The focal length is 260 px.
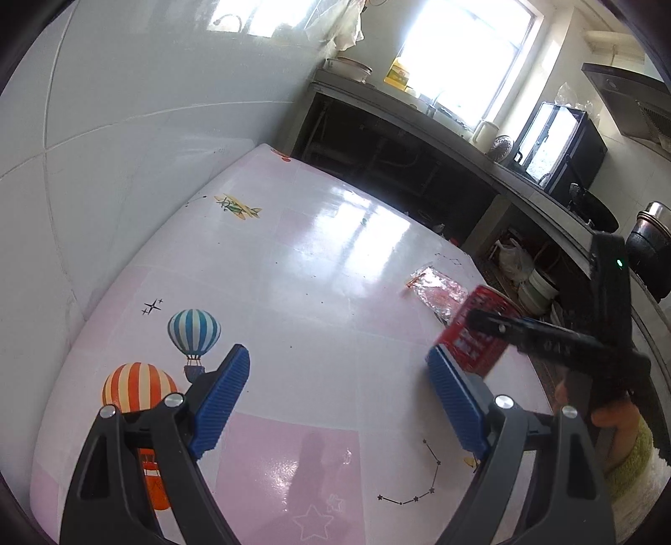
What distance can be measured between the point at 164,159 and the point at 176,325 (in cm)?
19.1

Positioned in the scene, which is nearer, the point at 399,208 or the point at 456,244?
the point at 456,244

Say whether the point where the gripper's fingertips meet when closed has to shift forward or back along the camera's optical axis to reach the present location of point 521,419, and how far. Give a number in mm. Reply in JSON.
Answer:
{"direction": "back", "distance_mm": 73}

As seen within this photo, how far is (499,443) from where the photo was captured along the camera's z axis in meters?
0.05

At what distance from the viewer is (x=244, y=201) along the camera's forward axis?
32.3 cm

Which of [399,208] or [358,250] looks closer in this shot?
[358,250]

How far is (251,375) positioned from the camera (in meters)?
0.16

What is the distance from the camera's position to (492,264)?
1.01 meters

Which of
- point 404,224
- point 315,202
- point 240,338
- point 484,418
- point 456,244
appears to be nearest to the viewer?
point 484,418

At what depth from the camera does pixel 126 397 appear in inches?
4.17

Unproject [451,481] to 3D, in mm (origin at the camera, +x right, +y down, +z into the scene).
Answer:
(94, 161, 149)

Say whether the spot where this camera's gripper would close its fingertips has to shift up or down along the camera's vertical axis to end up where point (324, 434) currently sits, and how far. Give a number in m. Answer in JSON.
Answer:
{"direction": "down", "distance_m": 0.067}

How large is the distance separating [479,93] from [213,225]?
6.122 ft

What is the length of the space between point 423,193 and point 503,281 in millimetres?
705

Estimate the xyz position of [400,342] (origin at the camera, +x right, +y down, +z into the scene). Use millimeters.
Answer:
(66, 60, 253)

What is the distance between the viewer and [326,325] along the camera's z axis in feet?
0.75

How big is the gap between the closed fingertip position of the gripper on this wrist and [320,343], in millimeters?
83

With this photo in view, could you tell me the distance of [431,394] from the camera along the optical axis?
0.704 ft

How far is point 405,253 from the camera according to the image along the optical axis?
16.26 inches

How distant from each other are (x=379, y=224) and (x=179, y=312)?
376 millimetres

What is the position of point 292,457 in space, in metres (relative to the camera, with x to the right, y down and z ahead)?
(-0.027, 0.107, 0.132)

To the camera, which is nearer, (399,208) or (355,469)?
(355,469)

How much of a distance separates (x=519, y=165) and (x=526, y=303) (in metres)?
1.11

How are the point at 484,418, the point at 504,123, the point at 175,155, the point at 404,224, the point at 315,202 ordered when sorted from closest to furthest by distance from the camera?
1. the point at 484,418
2. the point at 175,155
3. the point at 315,202
4. the point at 404,224
5. the point at 504,123

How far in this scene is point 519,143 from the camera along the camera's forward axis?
109.3 centimetres

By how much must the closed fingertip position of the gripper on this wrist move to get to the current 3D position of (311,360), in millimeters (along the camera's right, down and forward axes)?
(-19, 25, 64)

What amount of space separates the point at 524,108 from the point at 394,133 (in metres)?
1.05
